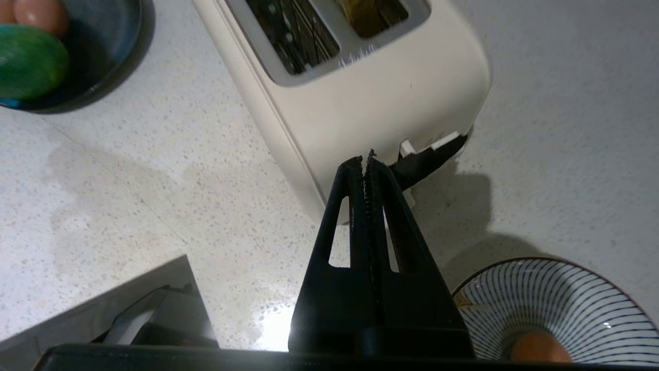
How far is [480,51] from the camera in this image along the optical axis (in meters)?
0.168

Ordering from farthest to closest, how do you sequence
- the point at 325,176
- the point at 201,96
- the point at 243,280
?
the point at 201,96 → the point at 243,280 → the point at 325,176

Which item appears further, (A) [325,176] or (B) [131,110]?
(B) [131,110]

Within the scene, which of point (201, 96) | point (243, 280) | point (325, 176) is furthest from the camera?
point (201, 96)

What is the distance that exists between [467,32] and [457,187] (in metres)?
0.180

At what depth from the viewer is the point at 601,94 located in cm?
34.1

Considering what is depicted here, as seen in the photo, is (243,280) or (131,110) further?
(131,110)

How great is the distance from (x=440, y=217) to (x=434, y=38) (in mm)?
187

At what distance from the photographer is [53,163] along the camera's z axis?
1.125 feet

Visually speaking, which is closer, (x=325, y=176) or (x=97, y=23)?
(x=325, y=176)

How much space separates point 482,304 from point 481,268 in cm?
3.4

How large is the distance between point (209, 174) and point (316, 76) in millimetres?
205

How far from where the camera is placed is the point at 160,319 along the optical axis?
0.304 m

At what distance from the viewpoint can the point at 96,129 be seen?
351 mm

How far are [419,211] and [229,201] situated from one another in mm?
184

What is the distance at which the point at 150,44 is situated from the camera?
1.221 feet

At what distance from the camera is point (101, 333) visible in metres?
0.308

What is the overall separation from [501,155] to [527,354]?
178mm

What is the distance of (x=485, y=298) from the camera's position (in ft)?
0.929

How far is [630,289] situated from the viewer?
0.951 ft

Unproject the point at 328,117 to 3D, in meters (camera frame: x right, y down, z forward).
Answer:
(-0.001, -0.034, 0.163)

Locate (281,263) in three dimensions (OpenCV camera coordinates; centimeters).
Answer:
(-4.7, 7.1, 30.9)

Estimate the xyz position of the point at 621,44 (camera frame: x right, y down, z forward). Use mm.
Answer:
(311, -152, 355)
